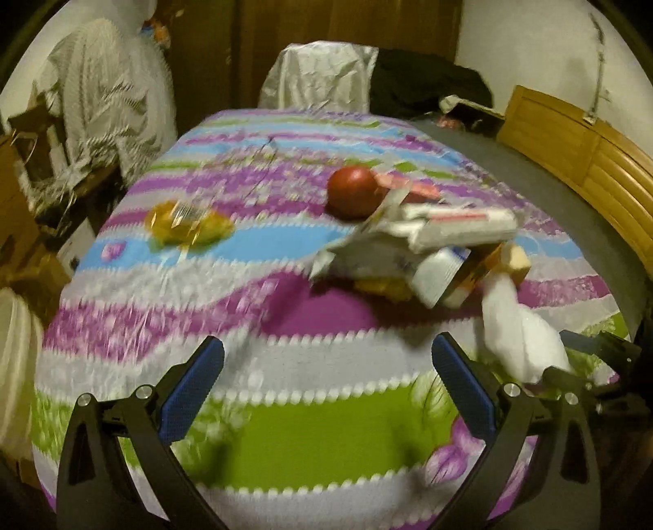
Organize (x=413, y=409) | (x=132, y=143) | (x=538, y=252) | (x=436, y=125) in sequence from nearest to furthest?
1. (x=413, y=409)
2. (x=538, y=252)
3. (x=132, y=143)
4. (x=436, y=125)

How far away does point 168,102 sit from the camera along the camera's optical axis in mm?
1296

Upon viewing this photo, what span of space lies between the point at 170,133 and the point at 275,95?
83.6cm

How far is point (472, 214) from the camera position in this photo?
16.7 cm

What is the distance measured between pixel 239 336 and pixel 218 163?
41.1 cm

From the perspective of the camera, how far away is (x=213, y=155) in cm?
47.1

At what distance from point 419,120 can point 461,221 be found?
5.251 feet

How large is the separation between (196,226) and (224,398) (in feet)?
0.589

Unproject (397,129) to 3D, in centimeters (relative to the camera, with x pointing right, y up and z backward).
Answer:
(26.2, 54.2, -83.1)

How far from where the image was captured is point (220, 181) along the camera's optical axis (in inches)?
14.81

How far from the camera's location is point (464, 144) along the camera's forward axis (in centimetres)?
94.9

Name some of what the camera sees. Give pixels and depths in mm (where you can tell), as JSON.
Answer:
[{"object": "yellow wrapper", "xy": [186, 222], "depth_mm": 233}, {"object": "table", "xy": [335, 440], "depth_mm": 128}, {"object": "wooden headboard", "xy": [580, 163]}, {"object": "red apple", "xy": [353, 196], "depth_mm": 307}, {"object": "white bucket", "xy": [12, 359]}]

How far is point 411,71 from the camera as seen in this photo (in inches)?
51.02

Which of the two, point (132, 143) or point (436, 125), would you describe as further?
point (436, 125)

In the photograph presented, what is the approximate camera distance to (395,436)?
13.0 cm

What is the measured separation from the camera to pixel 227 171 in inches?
15.96

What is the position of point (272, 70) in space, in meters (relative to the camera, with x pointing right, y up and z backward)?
(-0.414, 1.443, -1.353)

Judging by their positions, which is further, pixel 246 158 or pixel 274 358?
pixel 246 158
